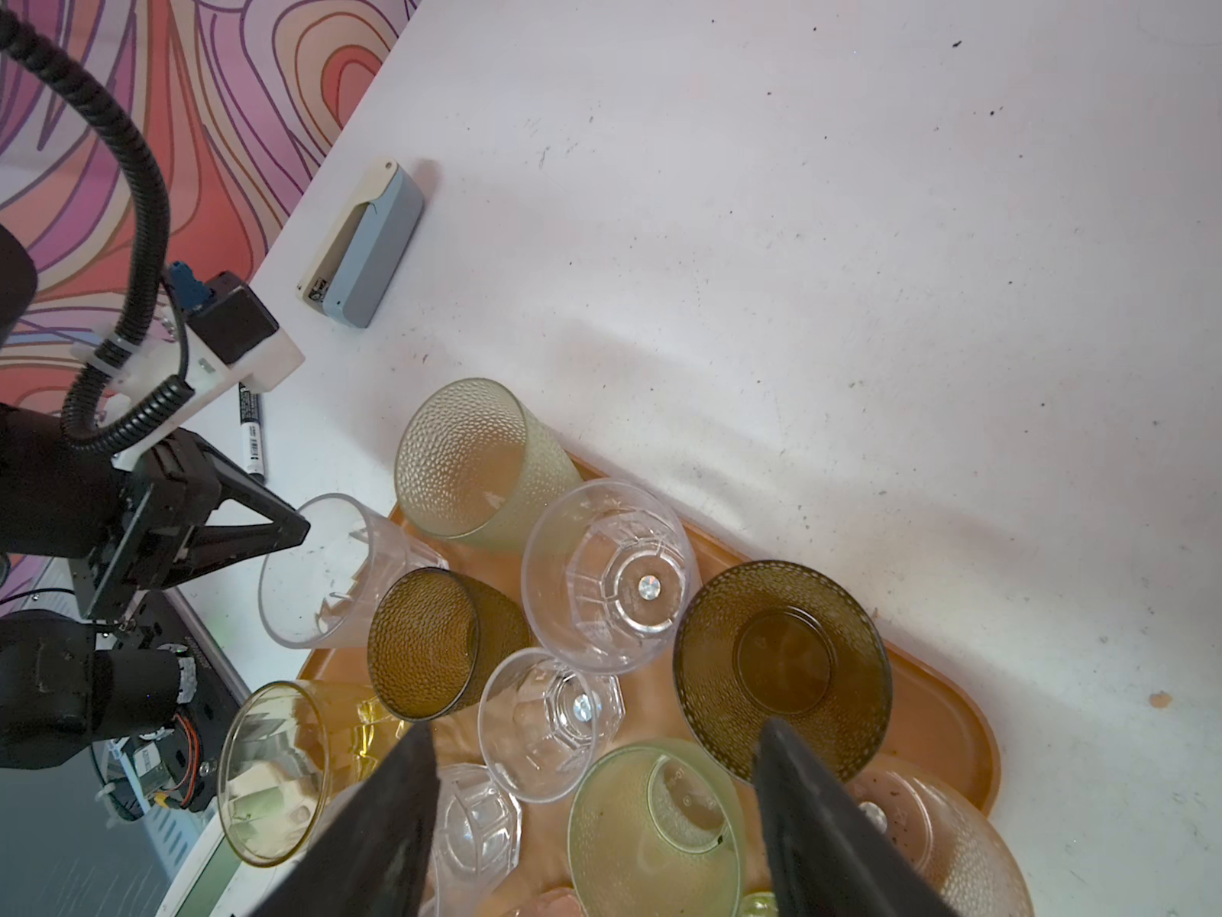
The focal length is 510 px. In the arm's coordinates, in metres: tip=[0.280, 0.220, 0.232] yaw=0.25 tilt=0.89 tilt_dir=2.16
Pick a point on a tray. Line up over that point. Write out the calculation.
Tray: at (940, 733)
Where the gripper would land: (698, 703)
Gap right in the image: about 0.097 m
Gap up in the image: about -0.016 m
Image right, in the arm's axes = (cos(yaw), sin(yaw)) = (cos(0.25), sin(0.25)) = (0.969, 0.247)
Image up, in the arm's axes = (-sin(yaw), cos(yaw)) = (-0.247, 0.969)
Move = gap right * image right + gap up * image up = 0.097 * (0.969, 0.247) + (-0.016) * (-0.247, 0.969) = (0.098, 0.008) m
Target = tip + move = (0.280, 0.220) + (0.098, 0.008) = (0.378, 0.228) m
Length of the move = sqrt(0.098^2 + 0.008^2) = 0.098 m
Already lined up (within 0.02 m)? 0.098 >= 0.02, so no
